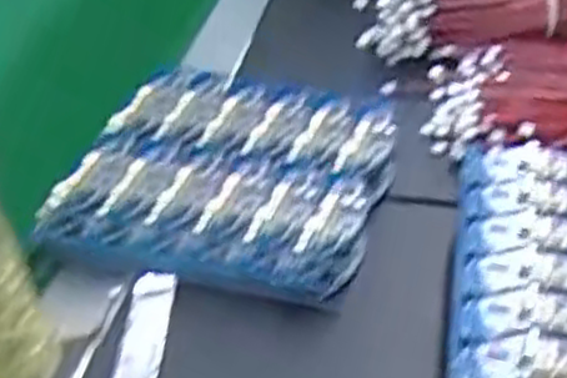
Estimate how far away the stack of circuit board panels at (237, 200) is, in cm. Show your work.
Opposite edges: (49, 193), (366, 248)
Actual size ≈ 17.8 cm
Apparent size = √((366 − 49)² + (248 − 193)²) = 322 px
Focal length ≈ 870 px
Distance from the camera = focal length × actual size ÷ apparent size = 870 × 17.8 ÷ 322 = 48.1 cm
